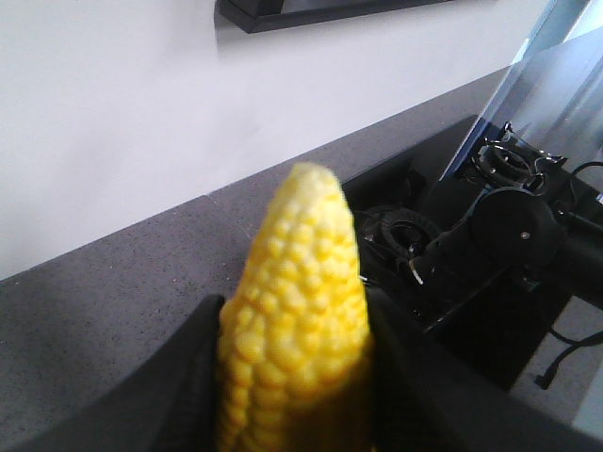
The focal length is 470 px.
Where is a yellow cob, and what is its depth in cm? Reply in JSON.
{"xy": [296, 343], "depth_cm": 9.2}
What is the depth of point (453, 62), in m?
1.177
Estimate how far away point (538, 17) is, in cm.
144.6
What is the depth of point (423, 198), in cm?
88.9
